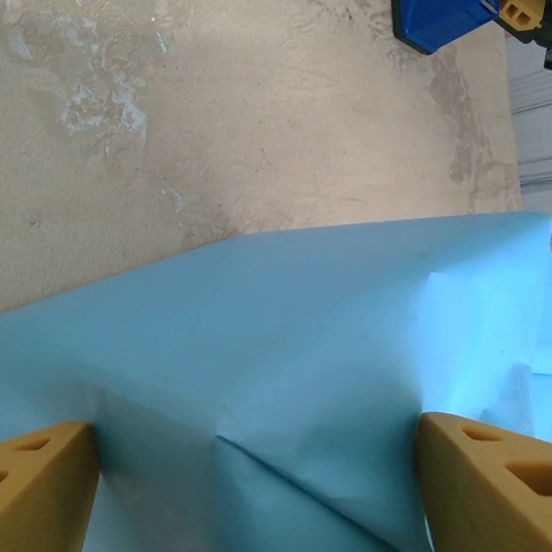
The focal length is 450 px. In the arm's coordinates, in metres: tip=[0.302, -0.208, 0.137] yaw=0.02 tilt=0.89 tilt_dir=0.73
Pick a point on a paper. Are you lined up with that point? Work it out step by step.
Paper: pixel (321, 334)
Where the gripper would land if it went straight down: (251, 436)
Gap right in the picture ~ 0.003 m
Gap up in the picture ~ 0.022 m
Picture right, in the arm's axes = (cos(yaw), sin(yaw)) = (cos(0.02), sin(0.02)) = (1.000, 0.020)
Picture up, in the arm's axes = (-sin(yaw), cos(yaw)) = (-0.020, 1.000)
Move = gap right * picture right + gap up * picture up = 0.003 * (1.000, 0.020) + 0.022 * (-0.020, 1.000) = (0.003, 0.022) m
Goal = tip + move = (0.302, -0.208) + (0.003, 0.022) = (0.305, -0.186) m
Distance to move = sqrt(0.003**2 + 0.022**2) = 0.022 m
Lined up (within 0.02 m)? 0.022 >= 0.02, so no
